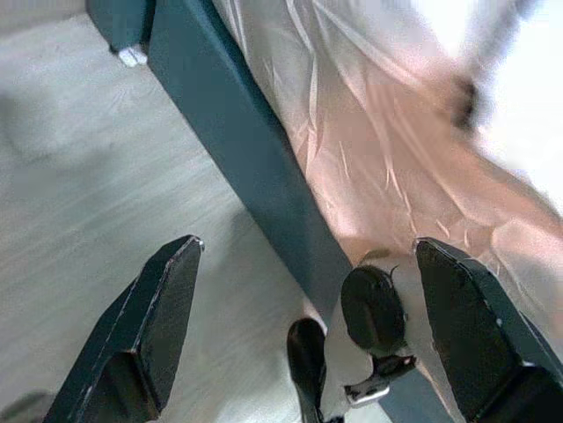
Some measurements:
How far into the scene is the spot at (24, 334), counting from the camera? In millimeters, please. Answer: 488 millimetres
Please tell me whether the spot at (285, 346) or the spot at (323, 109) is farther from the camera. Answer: the spot at (285, 346)
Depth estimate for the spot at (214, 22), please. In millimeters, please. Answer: 471 millimetres
